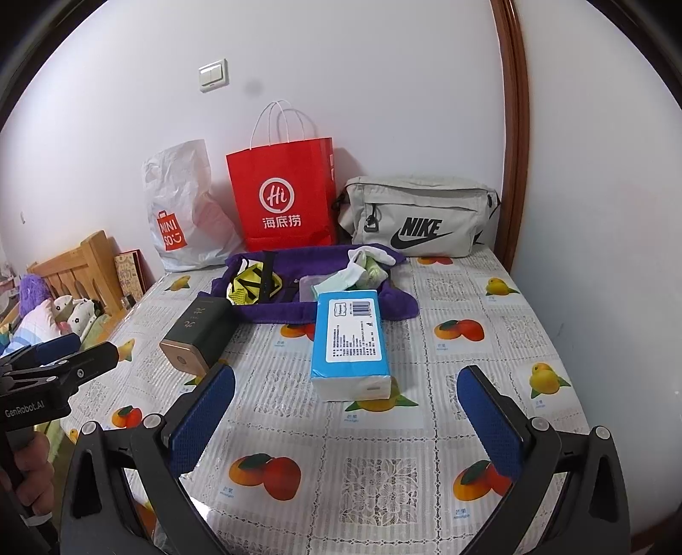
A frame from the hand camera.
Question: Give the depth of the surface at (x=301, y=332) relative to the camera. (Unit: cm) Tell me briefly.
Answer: That's 41.5 cm.

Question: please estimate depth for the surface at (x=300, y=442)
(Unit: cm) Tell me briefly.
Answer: Estimated at 26.1 cm.

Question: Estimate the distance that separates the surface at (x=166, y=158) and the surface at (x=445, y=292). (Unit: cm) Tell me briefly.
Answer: Around 66.6 cm, point to point.

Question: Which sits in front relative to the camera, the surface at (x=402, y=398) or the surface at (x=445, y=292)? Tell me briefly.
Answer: Pretty sure it's the surface at (x=402, y=398).

